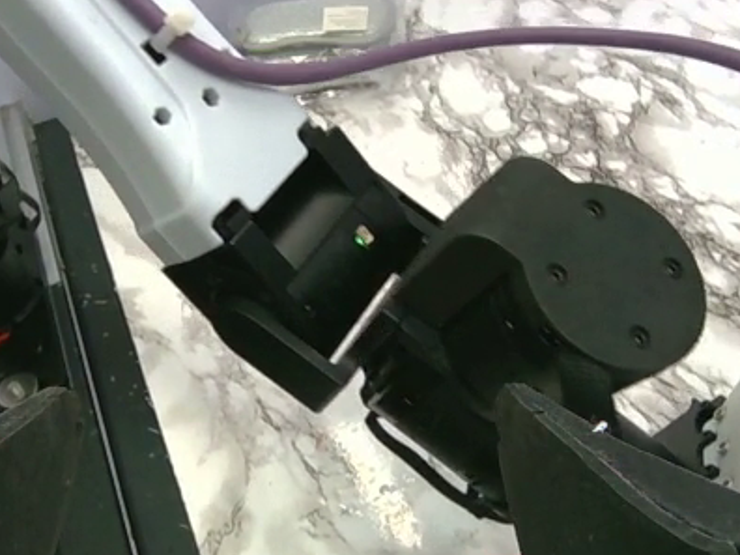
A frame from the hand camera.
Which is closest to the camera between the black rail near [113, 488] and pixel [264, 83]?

Pixel [264, 83] is in front.

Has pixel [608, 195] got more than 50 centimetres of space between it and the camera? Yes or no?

No

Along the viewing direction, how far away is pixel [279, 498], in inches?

17.1 inches, roughly.

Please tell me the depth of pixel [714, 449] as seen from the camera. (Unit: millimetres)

It's roughly 261 millimetres from the lens.

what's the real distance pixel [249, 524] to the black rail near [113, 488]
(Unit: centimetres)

I get 9.4 centimetres.

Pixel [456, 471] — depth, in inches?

Roughly 10.7 inches.

